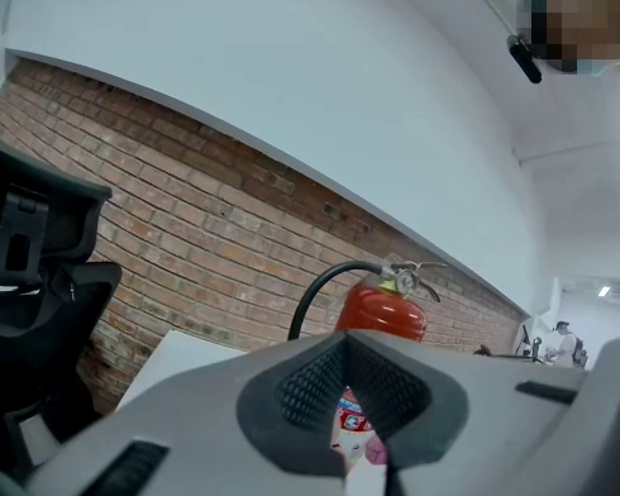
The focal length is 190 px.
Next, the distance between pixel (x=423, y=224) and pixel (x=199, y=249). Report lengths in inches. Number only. 34.5
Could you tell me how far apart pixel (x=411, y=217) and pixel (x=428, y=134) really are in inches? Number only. 17.3
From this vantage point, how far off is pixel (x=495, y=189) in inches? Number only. 36.6
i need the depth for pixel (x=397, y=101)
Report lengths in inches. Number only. 25.4
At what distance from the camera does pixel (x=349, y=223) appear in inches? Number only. 30.7
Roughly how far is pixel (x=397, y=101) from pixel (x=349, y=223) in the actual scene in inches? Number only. 23.6
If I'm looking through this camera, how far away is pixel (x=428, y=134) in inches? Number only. 27.8
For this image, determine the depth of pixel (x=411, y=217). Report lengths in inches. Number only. 27.6
